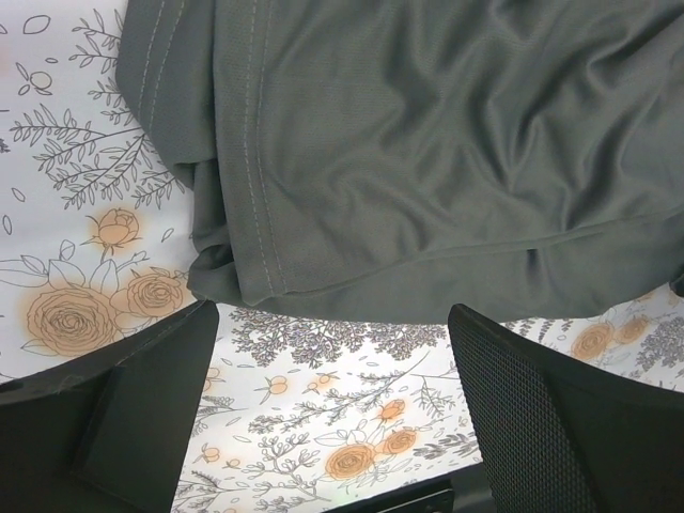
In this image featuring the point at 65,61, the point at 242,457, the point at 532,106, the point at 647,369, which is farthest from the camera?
the point at 647,369

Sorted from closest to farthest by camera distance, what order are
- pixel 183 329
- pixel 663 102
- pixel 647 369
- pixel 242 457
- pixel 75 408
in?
1. pixel 75 408
2. pixel 183 329
3. pixel 663 102
4. pixel 242 457
5. pixel 647 369

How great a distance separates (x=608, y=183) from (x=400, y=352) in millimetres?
160

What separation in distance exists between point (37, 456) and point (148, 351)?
0.036 meters

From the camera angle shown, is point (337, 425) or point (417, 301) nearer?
point (417, 301)

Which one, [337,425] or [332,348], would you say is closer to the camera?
[332,348]

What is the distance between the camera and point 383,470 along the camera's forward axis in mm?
340

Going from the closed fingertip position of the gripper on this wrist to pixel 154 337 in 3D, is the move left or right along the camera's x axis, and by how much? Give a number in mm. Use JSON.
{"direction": "left", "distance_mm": 44}

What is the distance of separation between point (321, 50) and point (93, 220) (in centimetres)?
12.6

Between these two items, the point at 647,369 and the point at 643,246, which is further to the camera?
the point at 647,369

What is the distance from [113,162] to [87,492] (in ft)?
0.469

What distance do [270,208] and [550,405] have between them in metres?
0.144

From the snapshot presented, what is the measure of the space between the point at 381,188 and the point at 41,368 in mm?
198

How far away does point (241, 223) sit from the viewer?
7.04 inches

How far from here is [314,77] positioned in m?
0.185

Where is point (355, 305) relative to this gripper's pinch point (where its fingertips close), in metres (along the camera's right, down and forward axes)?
(0.014, 0.008, 0.093)

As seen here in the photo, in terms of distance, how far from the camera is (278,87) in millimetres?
182

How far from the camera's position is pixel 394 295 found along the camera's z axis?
0.251 meters

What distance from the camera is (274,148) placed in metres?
0.190

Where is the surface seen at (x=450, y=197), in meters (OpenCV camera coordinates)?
(0.064, -0.034, 0.228)

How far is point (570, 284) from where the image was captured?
289mm

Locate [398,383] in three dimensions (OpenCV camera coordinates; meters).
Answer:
(0.045, 0.086, 0.295)

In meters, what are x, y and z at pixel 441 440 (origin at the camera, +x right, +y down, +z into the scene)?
(0.089, 0.148, 0.343)

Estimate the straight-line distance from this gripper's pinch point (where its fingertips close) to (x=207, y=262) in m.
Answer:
0.074

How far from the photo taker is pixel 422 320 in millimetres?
266

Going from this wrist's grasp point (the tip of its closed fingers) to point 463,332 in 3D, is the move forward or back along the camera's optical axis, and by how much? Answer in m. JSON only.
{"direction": "back", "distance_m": 0.018}

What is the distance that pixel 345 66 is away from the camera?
0.186m
